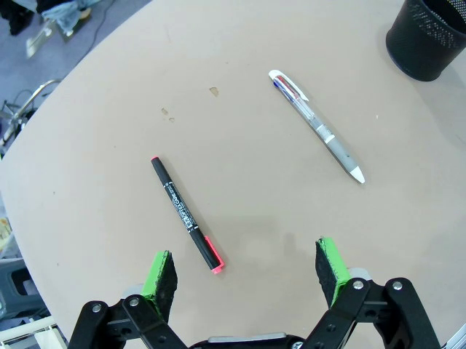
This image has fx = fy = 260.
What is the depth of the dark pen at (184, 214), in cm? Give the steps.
Real size ~ 13.0 cm
Endpoints: (151, 160), (220, 271)
Size in pixels = sqrt((220 - 151)**2 + (271 - 160)**2) = 131 px
Distance = focal length * real size / size in pixels = 260 * 13.0 / 131 = 25.8 cm
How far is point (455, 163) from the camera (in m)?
0.212
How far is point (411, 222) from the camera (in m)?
0.217
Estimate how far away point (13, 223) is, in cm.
30.6
